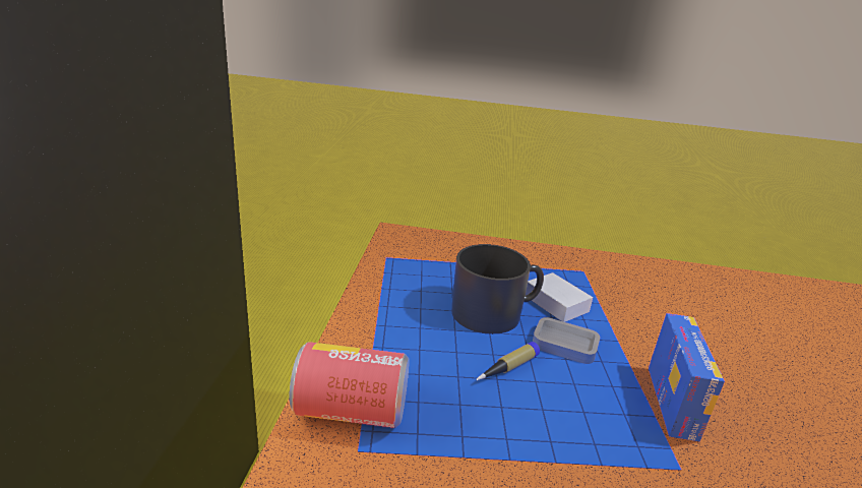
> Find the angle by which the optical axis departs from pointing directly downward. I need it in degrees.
Around 63 deg
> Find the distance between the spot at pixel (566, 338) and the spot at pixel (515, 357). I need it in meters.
Around 0.10 m
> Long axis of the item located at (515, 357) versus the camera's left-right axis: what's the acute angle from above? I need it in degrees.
Around 40 deg
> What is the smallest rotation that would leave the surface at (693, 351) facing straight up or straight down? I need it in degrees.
Around 0 deg
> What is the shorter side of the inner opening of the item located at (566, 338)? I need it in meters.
Around 0.04 m
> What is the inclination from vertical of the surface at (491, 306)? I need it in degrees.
Around 1 deg
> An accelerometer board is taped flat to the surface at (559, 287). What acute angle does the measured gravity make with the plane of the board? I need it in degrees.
Around 90 deg
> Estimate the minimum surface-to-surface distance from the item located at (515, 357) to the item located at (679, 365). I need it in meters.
Around 0.14 m
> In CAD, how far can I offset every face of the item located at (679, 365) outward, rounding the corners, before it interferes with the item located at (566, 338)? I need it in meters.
Around 0.06 m
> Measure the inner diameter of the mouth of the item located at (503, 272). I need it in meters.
Around 0.09 m
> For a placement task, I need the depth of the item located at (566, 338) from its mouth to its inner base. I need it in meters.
Around 0.01 m
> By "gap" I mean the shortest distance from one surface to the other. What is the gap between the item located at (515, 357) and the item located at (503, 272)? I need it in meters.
Around 0.04 m
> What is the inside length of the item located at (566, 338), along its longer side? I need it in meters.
Around 0.07 m
